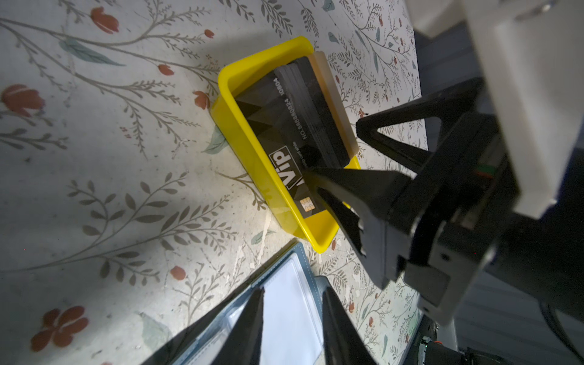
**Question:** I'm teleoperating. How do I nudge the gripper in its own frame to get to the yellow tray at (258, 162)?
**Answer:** 21 millimetres left, 39 millimetres up, 61 millimetres forward

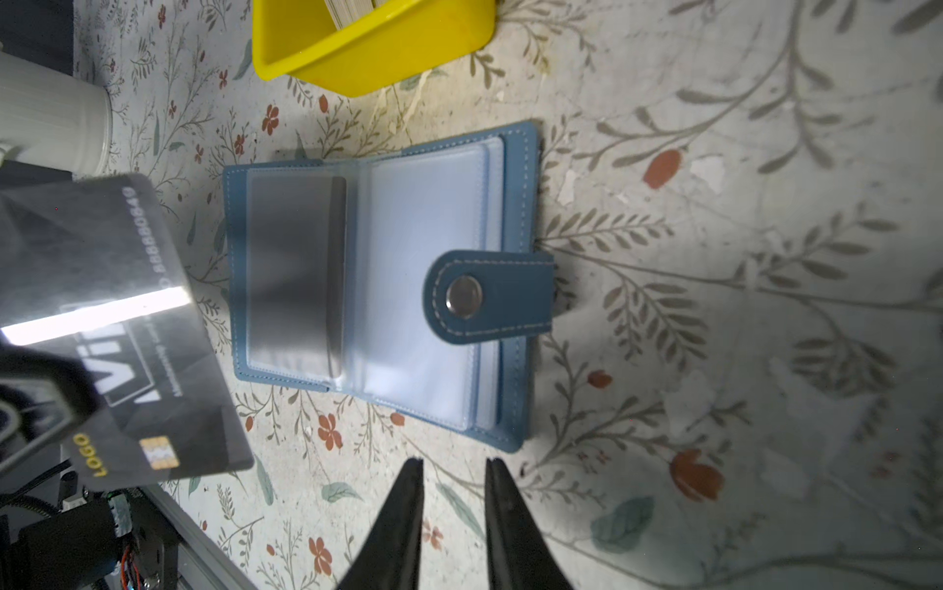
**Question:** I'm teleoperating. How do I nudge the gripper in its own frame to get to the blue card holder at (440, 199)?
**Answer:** 7 millimetres left, 61 millimetres up, 61 millimetres forward

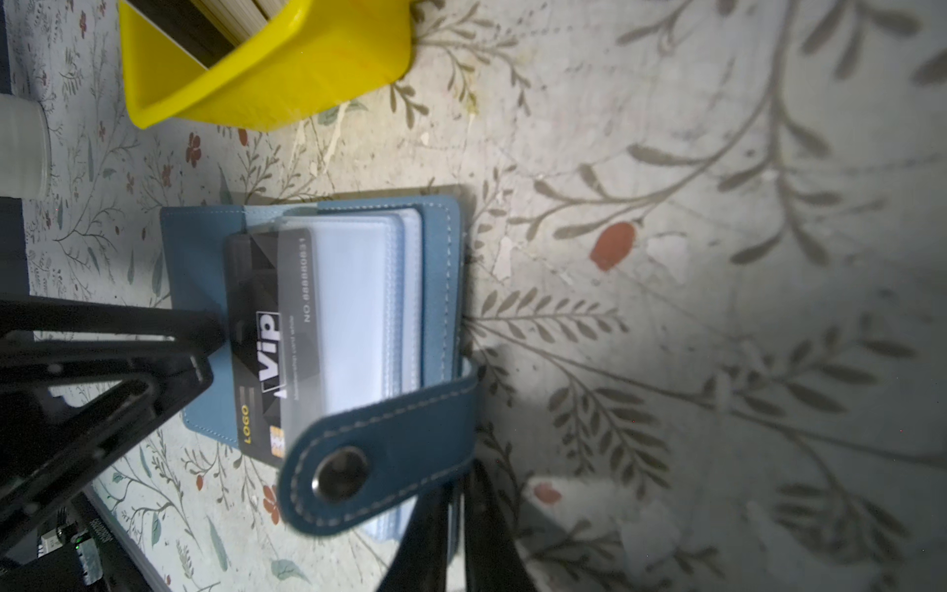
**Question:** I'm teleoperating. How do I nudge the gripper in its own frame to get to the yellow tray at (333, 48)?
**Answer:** 30 millimetres left, 100 millimetres up, 29 millimetres forward

